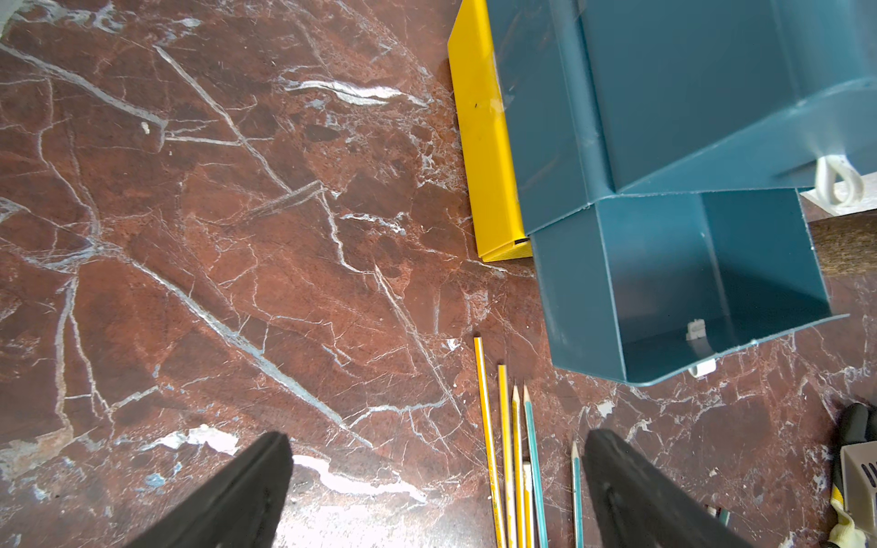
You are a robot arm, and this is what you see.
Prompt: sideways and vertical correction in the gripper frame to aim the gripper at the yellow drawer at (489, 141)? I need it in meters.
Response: 0.042 m right, 0.065 m up

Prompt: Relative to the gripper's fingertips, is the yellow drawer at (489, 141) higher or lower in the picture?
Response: higher

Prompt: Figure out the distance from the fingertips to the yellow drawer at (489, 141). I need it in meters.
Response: around 0.208 m

